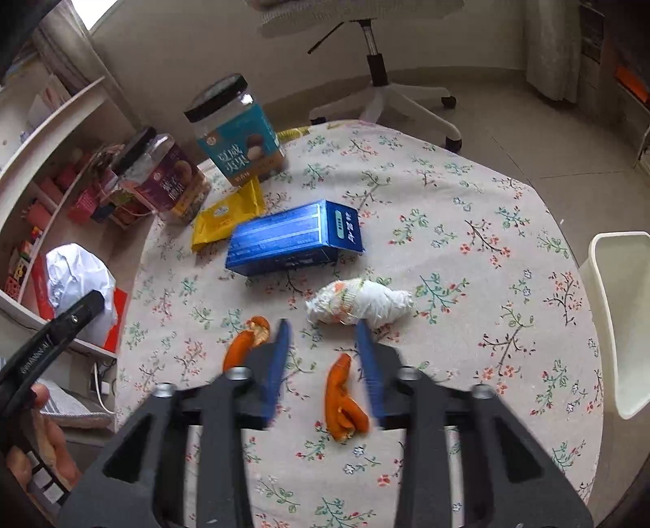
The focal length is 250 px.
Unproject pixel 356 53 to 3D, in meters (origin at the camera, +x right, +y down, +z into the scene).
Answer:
(0.137, -0.950, 0.812)

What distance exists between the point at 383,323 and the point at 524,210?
0.673 feet

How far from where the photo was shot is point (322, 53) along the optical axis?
81.1 centimetres

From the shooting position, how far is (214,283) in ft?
0.94

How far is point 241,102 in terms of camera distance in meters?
0.25

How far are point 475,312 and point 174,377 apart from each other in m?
0.33

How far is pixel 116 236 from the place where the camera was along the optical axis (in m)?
1.07

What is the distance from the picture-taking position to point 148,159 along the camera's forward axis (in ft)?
0.88

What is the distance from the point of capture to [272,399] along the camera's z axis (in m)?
0.07

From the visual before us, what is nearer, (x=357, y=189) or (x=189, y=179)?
(x=357, y=189)

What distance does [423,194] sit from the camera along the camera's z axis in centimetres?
25.9

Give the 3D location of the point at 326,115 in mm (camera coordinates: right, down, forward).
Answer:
(4, -561, 813)

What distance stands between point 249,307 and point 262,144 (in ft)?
0.69

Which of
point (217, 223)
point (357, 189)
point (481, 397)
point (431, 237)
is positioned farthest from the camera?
point (217, 223)

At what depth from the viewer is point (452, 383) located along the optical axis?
0.16 metres

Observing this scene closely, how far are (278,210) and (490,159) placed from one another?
0.66 meters

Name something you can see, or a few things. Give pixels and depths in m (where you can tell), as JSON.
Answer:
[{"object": "wadded white tissue", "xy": [362, 301], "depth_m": 0.192}, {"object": "white bin", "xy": [613, 316]}, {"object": "yellow snack packet", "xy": [227, 213], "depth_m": 0.315}, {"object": "orange peel", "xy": [342, 399], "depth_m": 0.172}, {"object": "blue box", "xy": [294, 239], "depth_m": 0.230}, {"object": "office chair", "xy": [378, 82], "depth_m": 0.629}]

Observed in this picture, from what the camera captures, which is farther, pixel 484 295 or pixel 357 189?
pixel 357 189
